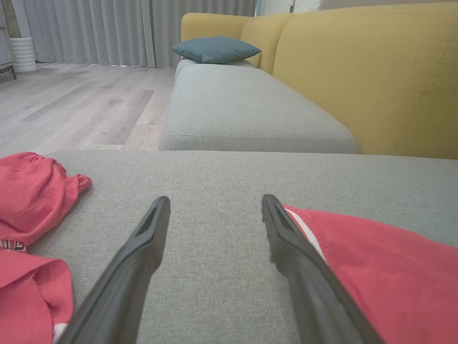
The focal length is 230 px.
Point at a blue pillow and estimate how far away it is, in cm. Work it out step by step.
Location: (214, 48)
Edge pixels: (171, 50), (260, 50)
Size in the image = 260 - 171 = 89 px
True size ≈ 65.1 cm
Depth = focal length * true size / size in the image = 230 * 65.1 / 89 = 168.2 cm
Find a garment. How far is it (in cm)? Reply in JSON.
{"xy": [386, 277], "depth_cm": 17.6}
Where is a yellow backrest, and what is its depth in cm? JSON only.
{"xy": [386, 71], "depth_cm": 61.0}
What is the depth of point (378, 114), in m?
0.633
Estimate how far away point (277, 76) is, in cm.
141.1
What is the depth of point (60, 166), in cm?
31.5
